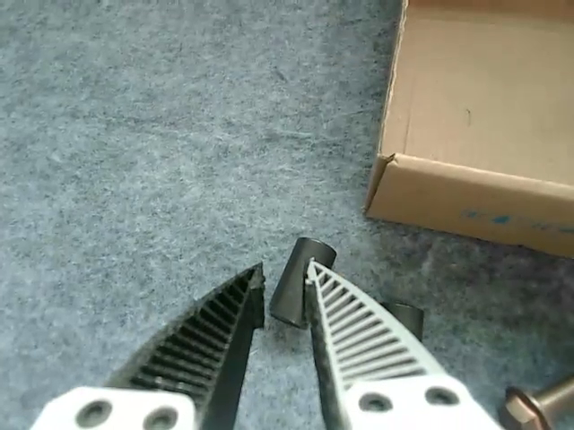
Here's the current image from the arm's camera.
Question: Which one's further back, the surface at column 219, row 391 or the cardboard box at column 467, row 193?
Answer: cardboard box at column 467, row 193

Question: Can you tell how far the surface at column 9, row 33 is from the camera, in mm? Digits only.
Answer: 240

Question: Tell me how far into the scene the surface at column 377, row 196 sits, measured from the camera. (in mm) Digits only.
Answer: 153

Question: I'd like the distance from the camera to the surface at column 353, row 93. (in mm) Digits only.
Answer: 205

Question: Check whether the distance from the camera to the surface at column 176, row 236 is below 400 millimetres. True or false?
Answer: True

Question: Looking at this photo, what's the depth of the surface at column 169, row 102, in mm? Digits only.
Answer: 212

